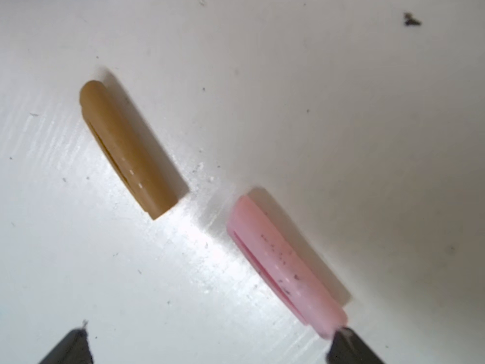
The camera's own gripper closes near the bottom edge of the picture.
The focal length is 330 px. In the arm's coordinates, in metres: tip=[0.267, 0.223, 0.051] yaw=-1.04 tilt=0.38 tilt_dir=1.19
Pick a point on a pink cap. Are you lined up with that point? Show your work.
Pink cap: at (254, 233)
Spot straight below the gripper: (233, 272)
Offset right in the image: about 0.008 m
Offset up in the image: about 0.018 m
Image right, in the arm's axes = (cos(yaw), sin(yaw)) = (cos(-1.04), sin(-1.04)) = (0.506, -0.862)
Image up, in the arm's axes = (-sin(yaw), cos(yaw)) = (0.862, 0.506)
Move = offset right * image right + offset up * image up = 0.008 * (0.506, -0.862) + 0.018 * (0.862, 0.506) = (0.020, 0.002) m
Goal = tip + move = (0.267, 0.223) + (0.020, 0.002) = (0.287, 0.225) m
Distance to move = sqrt(0.020^2 + 0.002^2) = 0.02010 m
Lined up (within 0.02 m)? 0.02010 >= 0.02, so no
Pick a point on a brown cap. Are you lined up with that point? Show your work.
Brown cap: at (121, 144)
Spot straight below the gripper: (233, 272)
Offset right in the image: about -0.045 m
Offset up in the image: about 0.051 m
Image right, in the arm's axes = (cos(yaw), sin(yaw)) = (cos(-1.04), sin(-1.04)) = (0.506, -0.862)
Image up, in the arm's axes = (-sin(yaw), cos(yaw)) = (0.862, 0.506)
Move = offset right * image right + offset up * image up = -0.045 * (0.506, -0.862) + 0.051 * (0.862, 0.506) = (0.021, 0.065) m
Goal = tip + move = (0.267, 0.223) + (0.021, 0.065) = (0.288, 0.288) m
Distance to move = sqrt(0.021^2 + 0.065^2) = 0.068 m
Lined up (within 0.02 m)? 0.068 >= 0.02, so no
